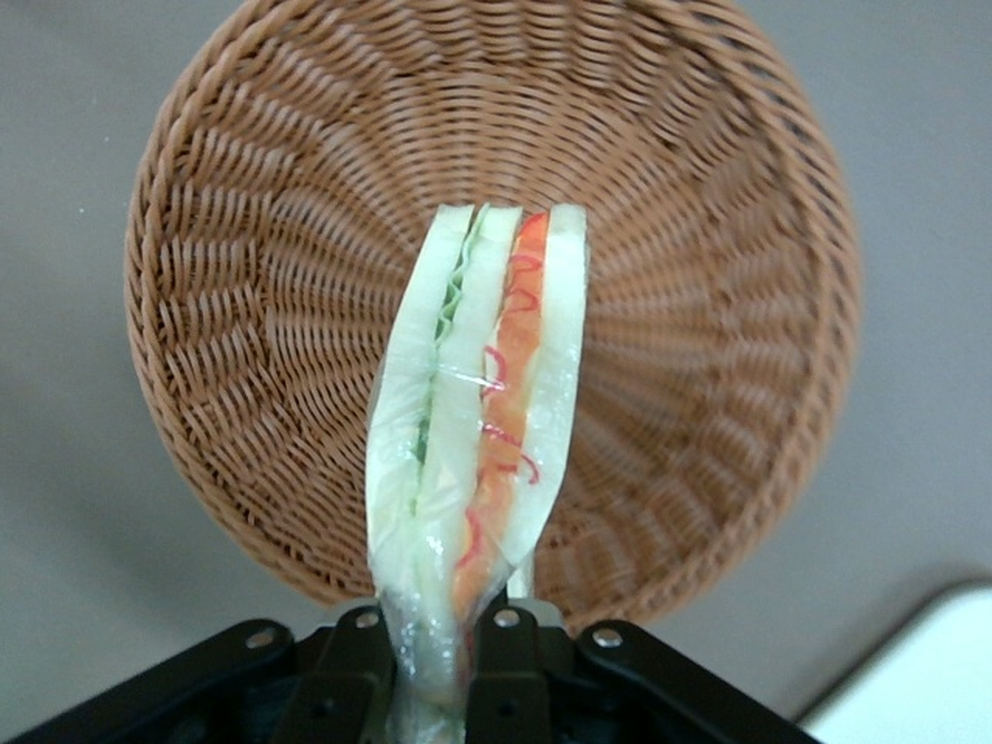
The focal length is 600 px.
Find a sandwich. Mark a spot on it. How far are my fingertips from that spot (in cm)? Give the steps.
Where the fingertips would meet: pixel (455, 572), depth: about 16.3 cm
Sandwich: pixel (473, 420), depth: about 14.5 cm
Ahead = object depth - fingertip depth = 14.5 - 16.3 = -1.8 cm
Right of the fingertips: about 0.6 cm
Down from the fingertips: about -4.3 cm
Distance = sqrt(ahead^2 + right^2 + down^2) = sqrt((-1.8)^2 + 0.6^2 + (-4.3)^2) = 4.7 cm
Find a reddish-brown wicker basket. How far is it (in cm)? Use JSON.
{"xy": [265, 279], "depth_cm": 28.6}
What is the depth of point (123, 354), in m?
0.32
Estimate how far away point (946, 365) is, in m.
0.27
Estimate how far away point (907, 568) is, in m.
0.30
